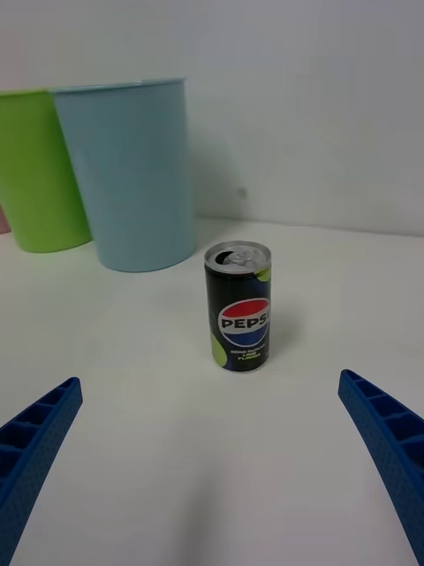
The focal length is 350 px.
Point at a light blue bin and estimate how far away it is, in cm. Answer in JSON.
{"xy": [130, 162], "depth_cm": 39.2}
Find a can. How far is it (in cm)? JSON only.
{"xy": [238, 284], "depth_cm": 24.9}
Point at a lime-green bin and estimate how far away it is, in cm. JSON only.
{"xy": [39, 191], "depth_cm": 49.4}
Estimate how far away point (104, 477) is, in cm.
22.6
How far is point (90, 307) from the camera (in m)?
0.402
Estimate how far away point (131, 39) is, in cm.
51.3
